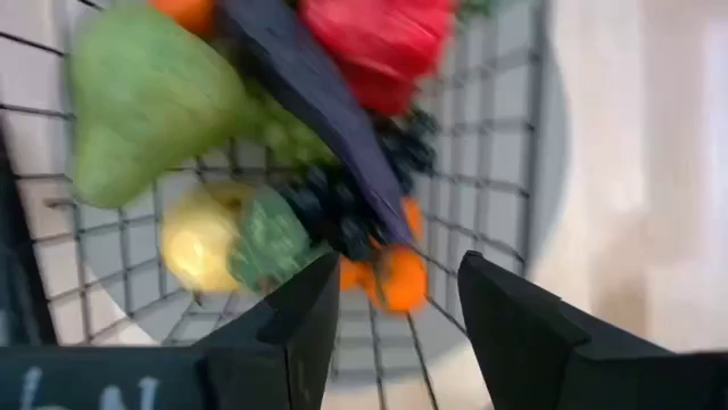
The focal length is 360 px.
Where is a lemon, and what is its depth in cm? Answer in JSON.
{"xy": [200, 246], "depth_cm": 19.8}
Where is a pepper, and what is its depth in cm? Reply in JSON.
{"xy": [381, 41], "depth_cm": 18.4}
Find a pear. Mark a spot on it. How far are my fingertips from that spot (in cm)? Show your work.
Where the fingertips would meet: pixel (397, 267), depth ≈ 10.9 cm
Pear: pixel (149, 97), depth ≈ 16.1 cm
Forward = object depth − fingertip depth = 16.1 − 10.9 = 5.2 cm
Right of the fingertips ≈ -10.5 cm
Down from the fingertips ≈ -6.7 cm
Distance = √(forward² + right² + down²) = √(5.2² + (-10.5)² + (-6.7)²) = 13.5 cm
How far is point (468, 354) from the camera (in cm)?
29.4
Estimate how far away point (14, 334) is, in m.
0.263
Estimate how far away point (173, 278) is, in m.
0.276
